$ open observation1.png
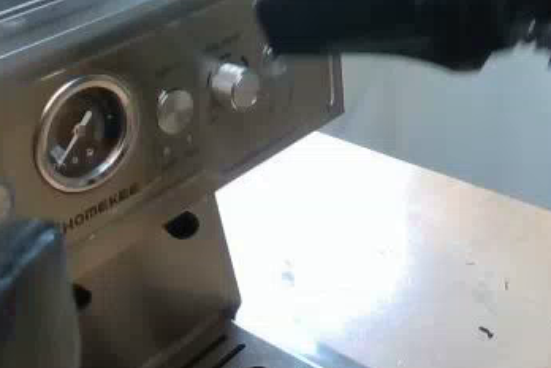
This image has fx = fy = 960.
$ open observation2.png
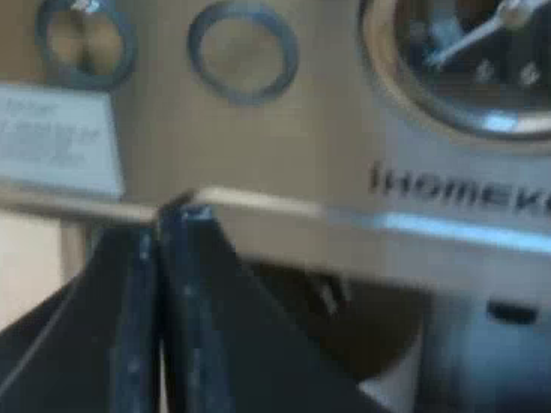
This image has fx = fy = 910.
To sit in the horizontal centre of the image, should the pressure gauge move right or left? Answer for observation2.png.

left

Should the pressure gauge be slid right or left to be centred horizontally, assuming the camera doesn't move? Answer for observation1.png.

right

